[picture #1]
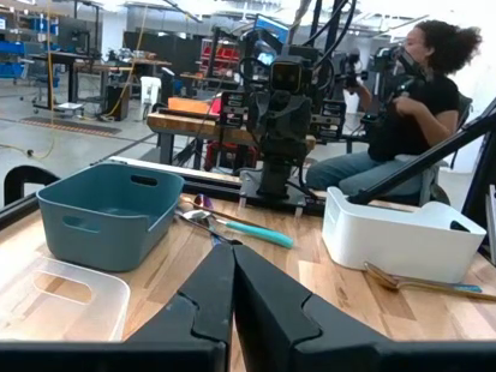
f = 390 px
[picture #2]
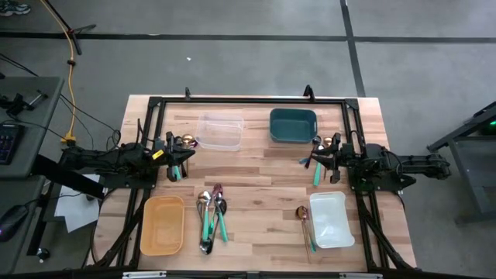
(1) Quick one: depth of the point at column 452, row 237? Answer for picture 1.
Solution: around 55.1cm
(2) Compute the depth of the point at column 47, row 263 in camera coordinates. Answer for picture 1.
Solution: around 44.5cm
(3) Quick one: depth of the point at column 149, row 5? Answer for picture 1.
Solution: around 469.5cm
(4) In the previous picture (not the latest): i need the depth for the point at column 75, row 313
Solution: around 36.8cm
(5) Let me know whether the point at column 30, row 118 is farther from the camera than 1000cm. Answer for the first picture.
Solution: nope
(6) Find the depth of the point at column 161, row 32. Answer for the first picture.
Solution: around 478.4cm
